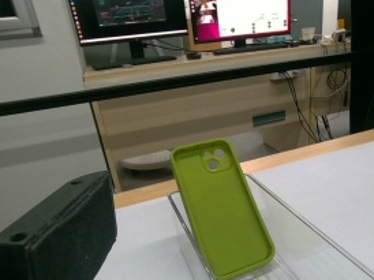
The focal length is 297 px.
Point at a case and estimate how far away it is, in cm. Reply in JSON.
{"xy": [222, 208], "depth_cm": 32.6}
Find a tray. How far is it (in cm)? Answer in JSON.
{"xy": [314, 272], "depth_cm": 29.8}
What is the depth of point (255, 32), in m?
1.797
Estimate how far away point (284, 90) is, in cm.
163.7
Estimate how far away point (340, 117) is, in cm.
182.8
